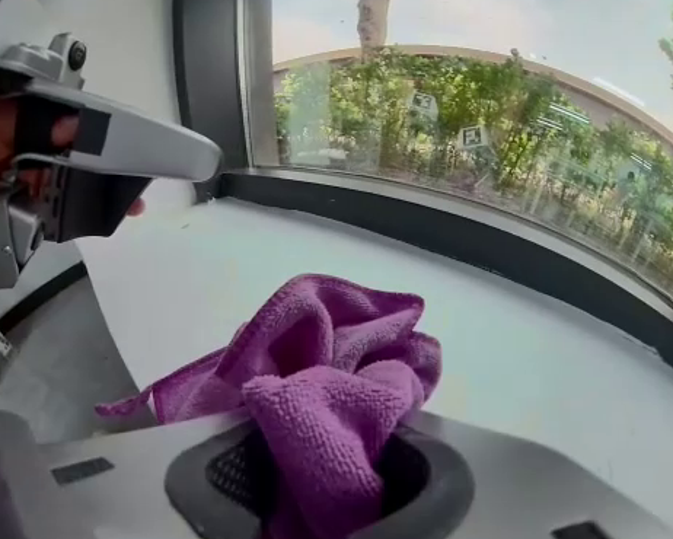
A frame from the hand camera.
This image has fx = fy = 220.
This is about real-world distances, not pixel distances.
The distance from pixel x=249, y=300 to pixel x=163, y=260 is 6.4 inches.
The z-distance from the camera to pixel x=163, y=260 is 9.6 inches.
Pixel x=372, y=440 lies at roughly 2.3 inches from the camera.
